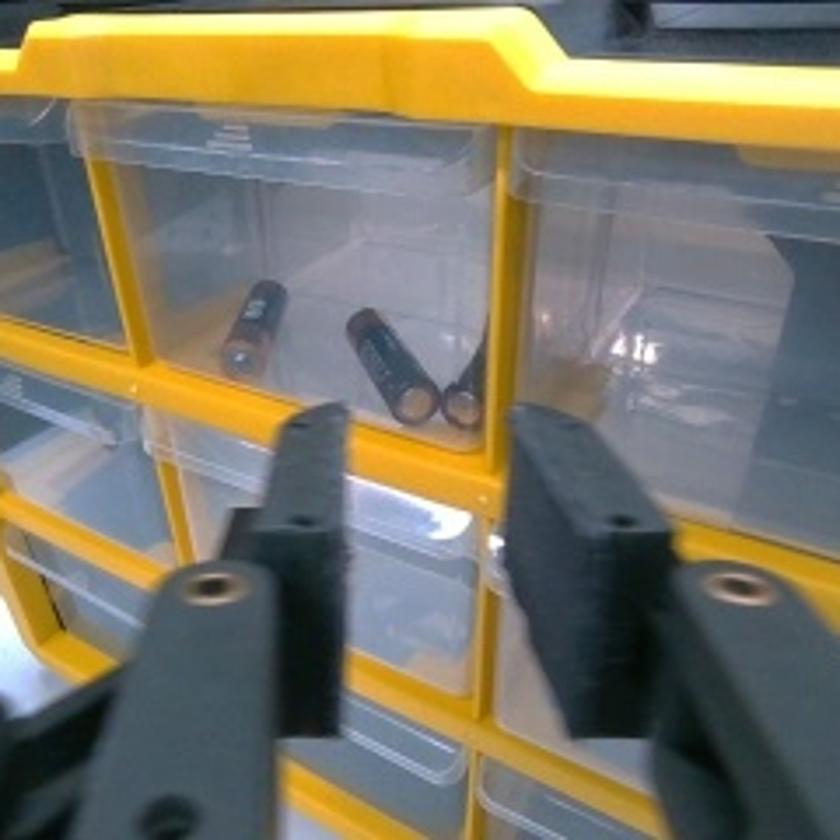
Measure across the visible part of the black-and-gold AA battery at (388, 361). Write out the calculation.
Physical span ≈ 3.1 cm
Edge pixels: (358, 316), (426, 418)
Span in the image = √((426 − 358)² + (418 − 316)²) = 123 px
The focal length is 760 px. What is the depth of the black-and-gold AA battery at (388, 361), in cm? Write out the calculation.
Distance from the camera = focal length × physical span / span in the image = 760 × 3.1 / 123 = 19.2 cm
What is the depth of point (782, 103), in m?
0.112
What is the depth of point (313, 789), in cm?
32.2
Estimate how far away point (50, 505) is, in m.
0.331
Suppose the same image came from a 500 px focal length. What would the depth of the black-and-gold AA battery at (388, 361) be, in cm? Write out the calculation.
Distance from the camera = focal length × physical span / span in the image = 500 × 3.1 / 123 = 12.6 cm
